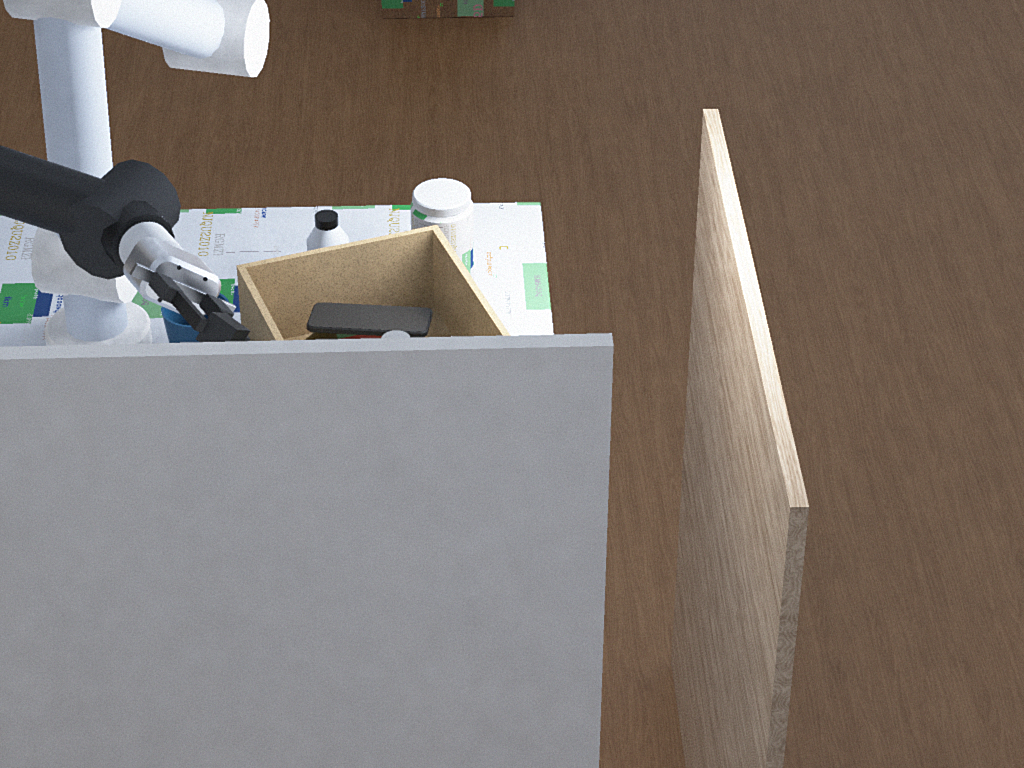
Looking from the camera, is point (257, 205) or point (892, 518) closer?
point (892, 518)

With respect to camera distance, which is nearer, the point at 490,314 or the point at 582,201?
the point at 490,314

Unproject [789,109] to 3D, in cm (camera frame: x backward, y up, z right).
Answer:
(-518.2, 60.9, 61.5)

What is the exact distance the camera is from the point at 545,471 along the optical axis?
220.7 cm

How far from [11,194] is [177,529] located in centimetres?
47.4

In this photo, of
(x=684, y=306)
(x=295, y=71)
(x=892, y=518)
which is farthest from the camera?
(x=295, y=71)

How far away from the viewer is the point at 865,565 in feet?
12.899

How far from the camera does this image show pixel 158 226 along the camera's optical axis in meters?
2.476

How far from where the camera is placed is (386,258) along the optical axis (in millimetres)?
2919

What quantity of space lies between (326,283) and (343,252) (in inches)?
1.85

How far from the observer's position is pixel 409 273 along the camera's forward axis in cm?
294.5

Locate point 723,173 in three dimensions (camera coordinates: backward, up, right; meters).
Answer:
(-3.005, 0.271, 0.272)

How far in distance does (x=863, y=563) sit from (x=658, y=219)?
1123mm

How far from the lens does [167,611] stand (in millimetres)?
2290

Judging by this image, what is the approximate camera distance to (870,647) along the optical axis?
376.8 cm

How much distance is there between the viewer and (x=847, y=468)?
4.144 m

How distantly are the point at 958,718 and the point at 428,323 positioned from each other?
127.2 centimetres
